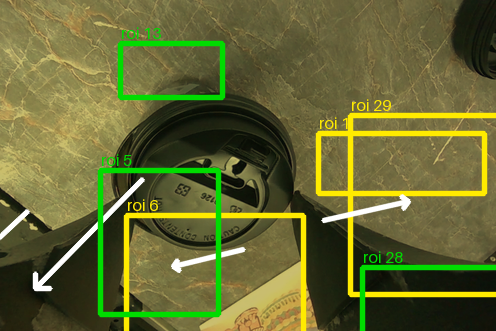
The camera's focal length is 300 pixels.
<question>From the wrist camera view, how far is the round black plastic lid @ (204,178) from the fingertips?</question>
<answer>~0.014 meters</answer>
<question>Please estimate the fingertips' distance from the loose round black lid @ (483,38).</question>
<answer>~0.235 meters</answer>
